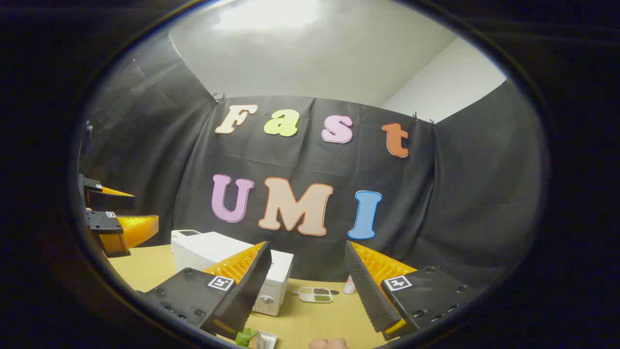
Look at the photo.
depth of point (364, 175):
0.9 m
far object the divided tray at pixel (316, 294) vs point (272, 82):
Point (272, 82)
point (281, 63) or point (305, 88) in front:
Point (281, 63)
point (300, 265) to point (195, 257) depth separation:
0.4 m
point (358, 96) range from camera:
2.3 m
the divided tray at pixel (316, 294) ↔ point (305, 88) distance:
2.9 m
